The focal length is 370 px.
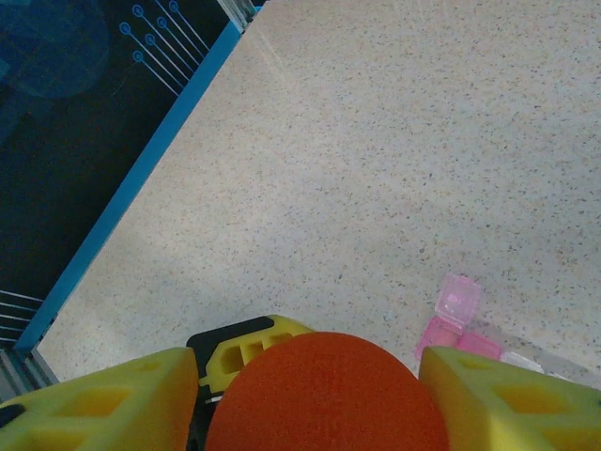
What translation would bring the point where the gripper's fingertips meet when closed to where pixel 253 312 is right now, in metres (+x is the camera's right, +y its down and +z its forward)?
(-0.056, 0.058, 0.317)

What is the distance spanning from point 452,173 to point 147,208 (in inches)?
17.39

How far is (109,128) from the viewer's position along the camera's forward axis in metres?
0.609

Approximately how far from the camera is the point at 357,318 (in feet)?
1.165

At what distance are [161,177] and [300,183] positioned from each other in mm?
263

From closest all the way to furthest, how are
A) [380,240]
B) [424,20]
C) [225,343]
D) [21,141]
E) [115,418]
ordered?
[115,418] → [225,343] → [380,240] → [424,20] → [21,141]

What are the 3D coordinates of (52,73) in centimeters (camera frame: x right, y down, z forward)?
(-36.1, -22.4, 52.5)

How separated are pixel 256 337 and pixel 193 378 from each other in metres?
0.064

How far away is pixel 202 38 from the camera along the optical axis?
689 mm

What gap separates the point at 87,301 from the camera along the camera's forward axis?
0.546 metres

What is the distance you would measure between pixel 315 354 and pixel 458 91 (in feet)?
1.359

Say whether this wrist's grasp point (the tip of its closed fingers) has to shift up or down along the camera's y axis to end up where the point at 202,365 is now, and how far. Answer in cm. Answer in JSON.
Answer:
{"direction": "down", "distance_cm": 2.0}

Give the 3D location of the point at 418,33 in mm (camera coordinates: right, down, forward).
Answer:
(151, -254, 473)

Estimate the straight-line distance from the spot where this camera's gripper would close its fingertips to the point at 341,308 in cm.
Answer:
28.0

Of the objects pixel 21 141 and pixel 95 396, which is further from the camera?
pixel 21 141

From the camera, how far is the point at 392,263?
362 millimetres

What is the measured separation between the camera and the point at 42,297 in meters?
0.611

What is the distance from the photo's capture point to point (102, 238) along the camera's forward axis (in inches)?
24.04

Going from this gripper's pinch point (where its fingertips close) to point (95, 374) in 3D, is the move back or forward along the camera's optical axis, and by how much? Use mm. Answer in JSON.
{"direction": "back", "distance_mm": 19}

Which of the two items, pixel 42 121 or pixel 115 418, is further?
pixel 42 121

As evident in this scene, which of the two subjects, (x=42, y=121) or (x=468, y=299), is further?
(x=42, y=121)

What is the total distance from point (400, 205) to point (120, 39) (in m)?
0.518

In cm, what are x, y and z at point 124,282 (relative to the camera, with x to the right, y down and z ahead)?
(-25.5, 7.6, 52.6)

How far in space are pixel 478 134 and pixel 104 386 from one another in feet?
1.311

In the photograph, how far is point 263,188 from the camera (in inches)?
18.93

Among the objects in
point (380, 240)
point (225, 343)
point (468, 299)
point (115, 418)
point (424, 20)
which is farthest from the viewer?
point (424, 20)

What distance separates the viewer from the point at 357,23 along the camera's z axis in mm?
534
